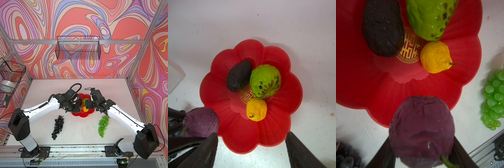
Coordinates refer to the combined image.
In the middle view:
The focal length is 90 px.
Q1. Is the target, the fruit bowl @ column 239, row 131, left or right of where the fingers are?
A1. Left.

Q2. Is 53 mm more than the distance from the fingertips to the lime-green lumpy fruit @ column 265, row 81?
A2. No.

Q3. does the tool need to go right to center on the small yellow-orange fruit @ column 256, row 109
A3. Yes.

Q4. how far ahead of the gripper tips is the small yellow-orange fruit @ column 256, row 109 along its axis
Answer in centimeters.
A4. 10.0 cm.

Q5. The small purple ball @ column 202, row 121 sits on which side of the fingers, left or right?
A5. Left.

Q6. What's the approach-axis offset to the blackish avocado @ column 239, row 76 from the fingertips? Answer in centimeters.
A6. 15.6 cm.

